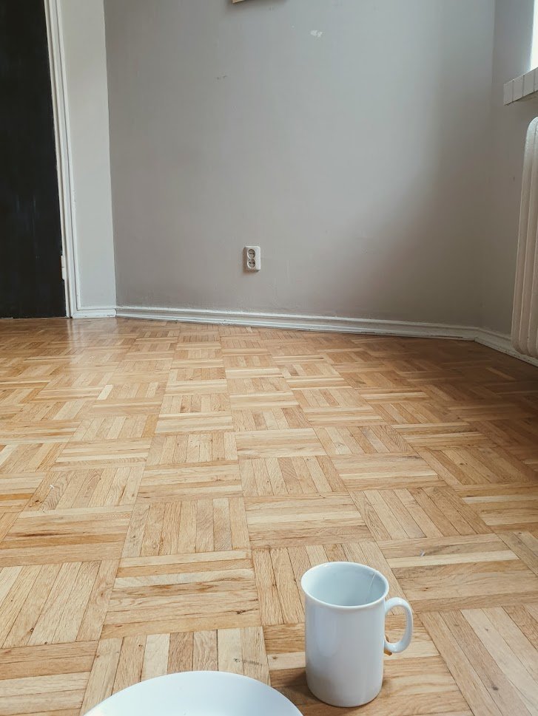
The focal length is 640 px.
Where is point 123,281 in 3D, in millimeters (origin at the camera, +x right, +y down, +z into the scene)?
(-640, -334, 2822)

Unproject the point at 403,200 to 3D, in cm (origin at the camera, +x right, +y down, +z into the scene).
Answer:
(49, -57, 233)

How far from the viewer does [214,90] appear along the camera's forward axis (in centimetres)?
252

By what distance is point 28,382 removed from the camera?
166 centimetres

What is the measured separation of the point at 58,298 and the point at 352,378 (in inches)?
64.7

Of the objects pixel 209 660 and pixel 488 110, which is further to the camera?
pixel 488 110

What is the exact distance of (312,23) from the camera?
2.35 metres

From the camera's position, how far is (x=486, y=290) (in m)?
2.23

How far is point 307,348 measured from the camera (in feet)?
6.98

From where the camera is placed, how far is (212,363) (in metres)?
1.89

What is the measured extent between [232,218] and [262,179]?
0.63ft

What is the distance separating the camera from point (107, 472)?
3.43ft

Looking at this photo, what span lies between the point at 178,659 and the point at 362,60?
2214 mm

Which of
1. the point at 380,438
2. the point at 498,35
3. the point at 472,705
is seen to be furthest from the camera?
the point at 498,35

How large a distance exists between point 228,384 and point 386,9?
1.51 metres

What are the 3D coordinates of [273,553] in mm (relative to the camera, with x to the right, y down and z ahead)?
(5, 238, 784)

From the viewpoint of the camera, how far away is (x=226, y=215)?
259 centimetres

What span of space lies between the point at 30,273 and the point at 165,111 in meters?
0.90

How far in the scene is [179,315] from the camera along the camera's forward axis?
2.73 metres

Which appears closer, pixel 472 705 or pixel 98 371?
pixel 472 705

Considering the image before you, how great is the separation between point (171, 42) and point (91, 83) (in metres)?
0.40

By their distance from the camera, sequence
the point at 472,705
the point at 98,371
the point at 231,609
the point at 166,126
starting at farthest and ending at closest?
the point at 166,126, the point at 98,371, the point at 231,609, the point at 472,705

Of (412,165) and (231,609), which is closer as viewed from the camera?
(231,609)
